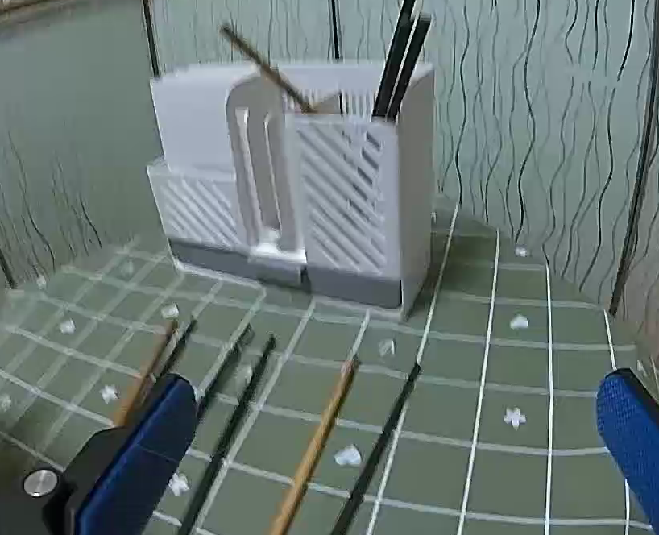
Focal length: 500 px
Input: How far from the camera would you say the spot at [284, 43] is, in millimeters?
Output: 735 mm
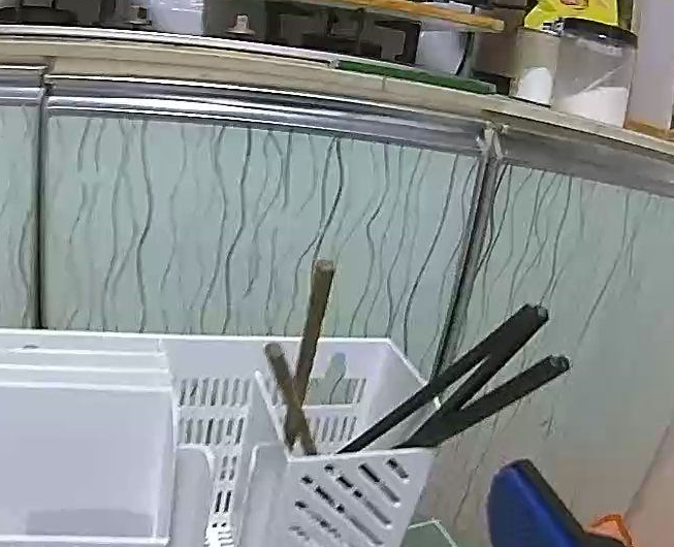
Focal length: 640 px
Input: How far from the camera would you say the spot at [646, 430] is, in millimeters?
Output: 854 mm
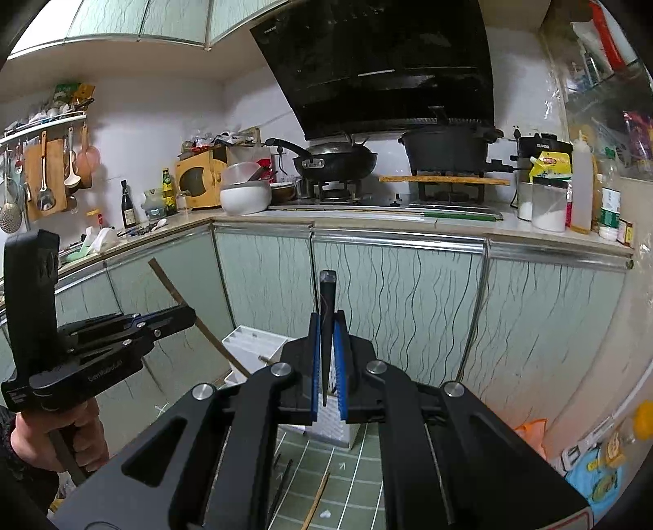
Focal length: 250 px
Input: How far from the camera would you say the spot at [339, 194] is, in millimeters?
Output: 939 mm
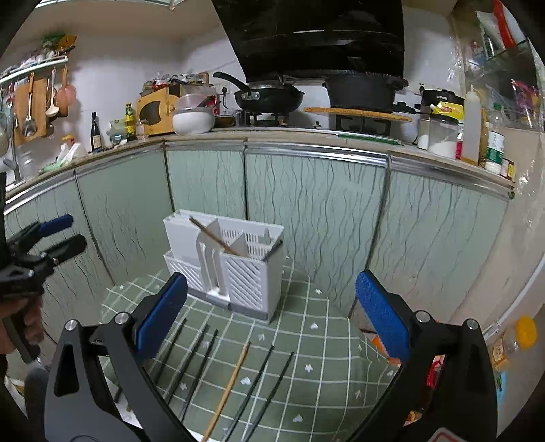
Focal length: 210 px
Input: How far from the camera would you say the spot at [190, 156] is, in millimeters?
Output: 794 mm
